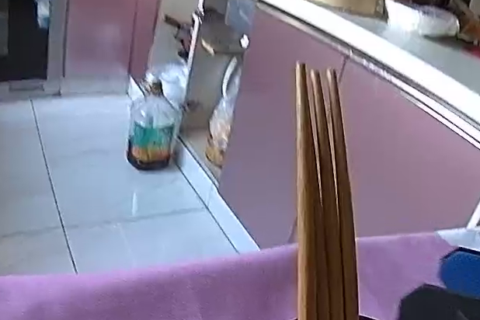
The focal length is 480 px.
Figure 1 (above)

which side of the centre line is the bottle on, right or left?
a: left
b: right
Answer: a
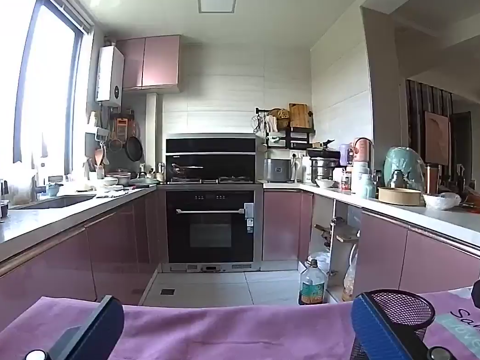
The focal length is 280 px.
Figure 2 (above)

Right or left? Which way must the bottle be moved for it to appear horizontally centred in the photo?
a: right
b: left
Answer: b
